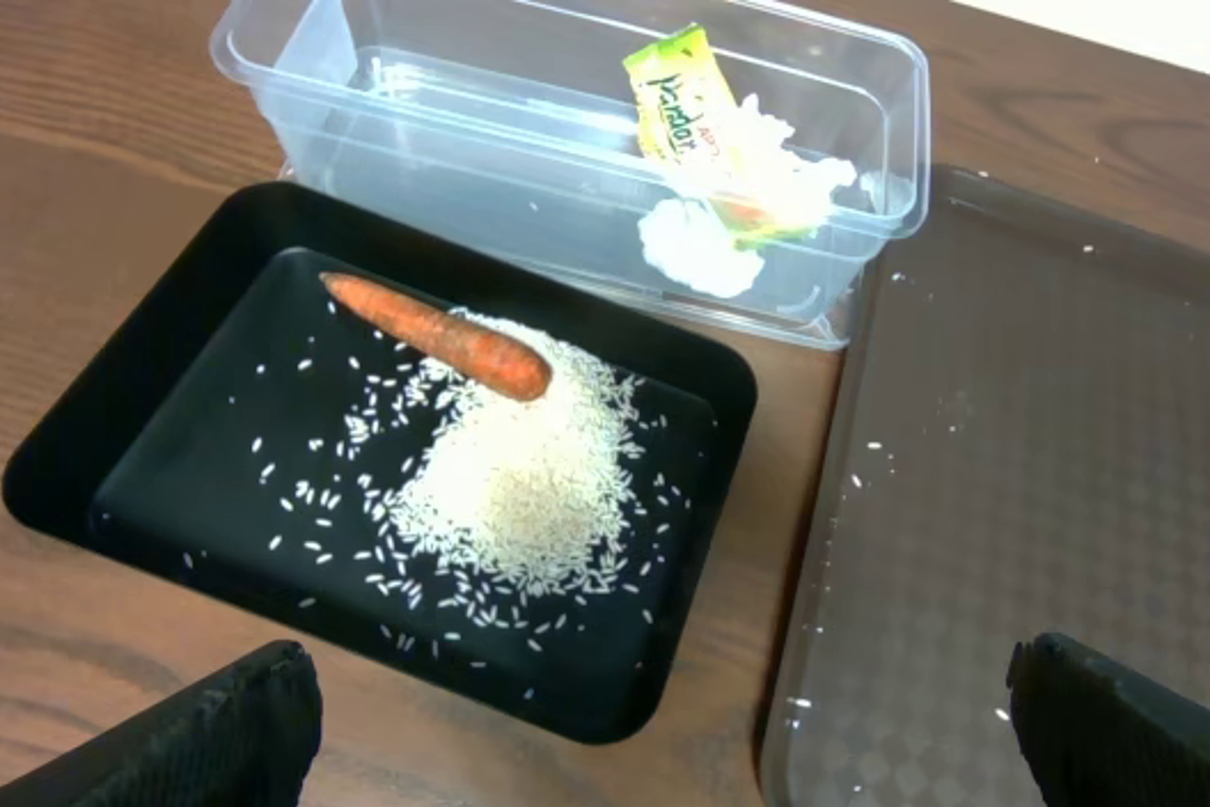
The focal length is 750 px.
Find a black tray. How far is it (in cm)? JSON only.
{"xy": [134, 480], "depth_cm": 32.9}
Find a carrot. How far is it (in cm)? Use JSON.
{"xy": [484, 354], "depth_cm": 35.3}
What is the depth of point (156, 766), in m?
0.065
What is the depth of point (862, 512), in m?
0.373
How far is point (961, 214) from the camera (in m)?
0.473
